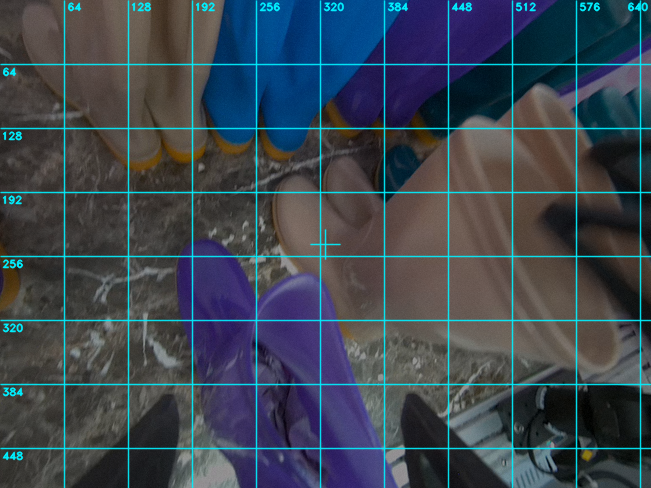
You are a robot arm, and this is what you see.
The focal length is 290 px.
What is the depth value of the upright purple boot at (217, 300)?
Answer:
0.303 metres.
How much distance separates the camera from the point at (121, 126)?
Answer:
0.282 metres.
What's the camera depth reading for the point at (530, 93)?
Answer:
0.243 metres.
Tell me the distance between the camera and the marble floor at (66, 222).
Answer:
0.306 metres.
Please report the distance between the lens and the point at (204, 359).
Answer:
0.289 metres.
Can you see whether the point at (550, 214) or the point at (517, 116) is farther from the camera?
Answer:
The point at (517, 116).
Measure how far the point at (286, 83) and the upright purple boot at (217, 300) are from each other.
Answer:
0.260 metres.
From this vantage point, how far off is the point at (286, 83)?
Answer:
0.351 metres.
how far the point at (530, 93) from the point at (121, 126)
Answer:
0.377 metres.
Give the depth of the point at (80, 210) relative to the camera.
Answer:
0.316 metres.
